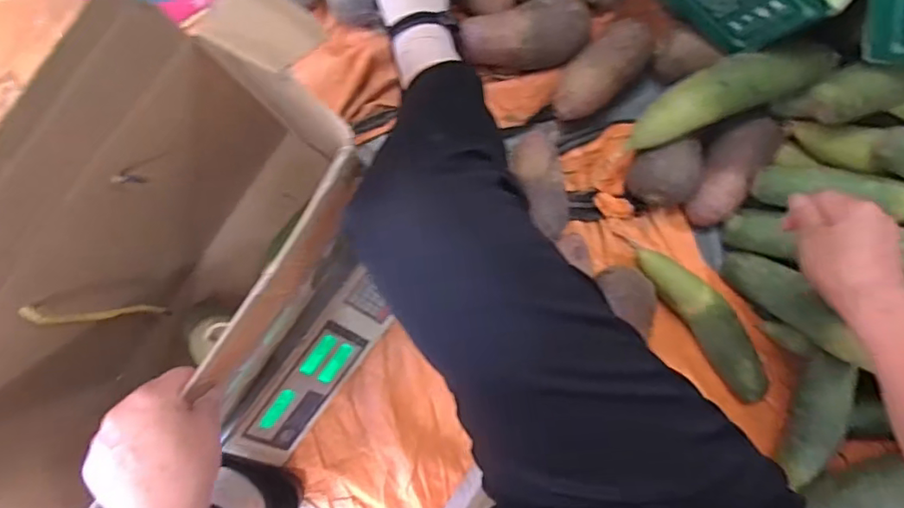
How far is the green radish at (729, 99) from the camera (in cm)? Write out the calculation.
Edges: (630, 136), (838, 55)
Actual span ≈ 24.7 cm
Apparent span = √((838 - 630)² + (136 - 55)²) = 223 px
Focal length ≈ 560 px
Distance = focal length · actual span / apparent span = 560 · 24.7 / 223 = 62.0 cm
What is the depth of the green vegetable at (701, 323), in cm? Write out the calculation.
Edges: (646, 248), (761, 401)
Actual span ≈ 22.9 cm
Apparent span = √((761 - 646)² + (401 - 248)²) = 191 px
Distance = focal length · actual span / apparent span = 560 · 22.9 / 191 = 67.1 cm
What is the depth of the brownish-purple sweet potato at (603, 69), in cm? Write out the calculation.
Edges: (555, 116), (649, 27)
Actual span ≈ 15.4 cm
Apparent span = √((649 - 555)² + (116 - 27)²) = 129 px
Distance = focal length · actual span / apparent span = 560 · 15.4 / 129 = 66.9 cm
